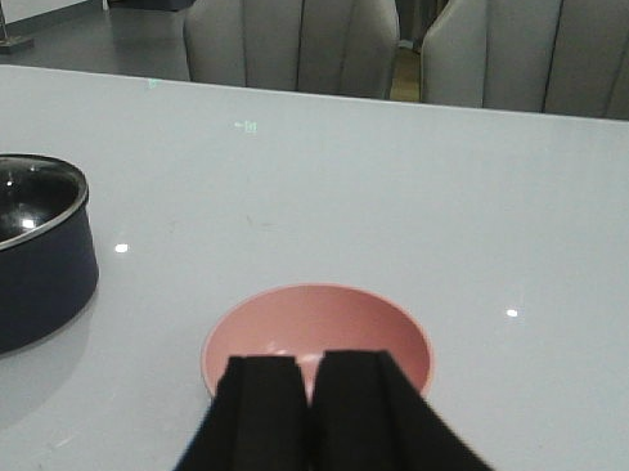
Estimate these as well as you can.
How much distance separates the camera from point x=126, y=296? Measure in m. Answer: 0.510 m
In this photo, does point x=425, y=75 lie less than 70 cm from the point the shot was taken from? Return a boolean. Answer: false
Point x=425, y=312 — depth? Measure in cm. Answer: 49.7 cm
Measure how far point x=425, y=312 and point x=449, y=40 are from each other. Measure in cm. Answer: 84.4 cm
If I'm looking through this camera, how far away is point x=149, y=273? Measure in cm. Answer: 53.9 cm
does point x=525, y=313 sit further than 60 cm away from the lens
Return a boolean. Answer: false
